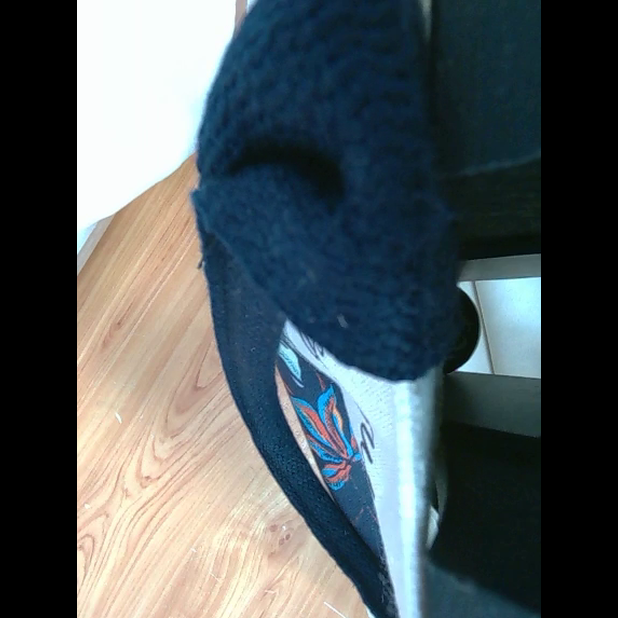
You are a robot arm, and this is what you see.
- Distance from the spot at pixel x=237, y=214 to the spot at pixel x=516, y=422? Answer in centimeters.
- About 5.4 centimeters.
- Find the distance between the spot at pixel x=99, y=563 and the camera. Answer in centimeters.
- About 28.1 centimeters.
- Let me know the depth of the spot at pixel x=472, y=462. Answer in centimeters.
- About 4.8 centimeters.
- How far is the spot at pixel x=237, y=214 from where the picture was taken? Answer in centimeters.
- About 6.7 centimeters.
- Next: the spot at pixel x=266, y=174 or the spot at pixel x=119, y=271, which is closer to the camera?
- The spot at pixel x=266, y=174.
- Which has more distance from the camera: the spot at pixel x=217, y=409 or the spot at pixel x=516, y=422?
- The spot at pixel x=217, y=409.
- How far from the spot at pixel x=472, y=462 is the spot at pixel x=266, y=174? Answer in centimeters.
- About 4.7 centimeters.
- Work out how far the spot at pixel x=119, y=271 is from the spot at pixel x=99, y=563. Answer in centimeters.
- About 20.0 centimeters.
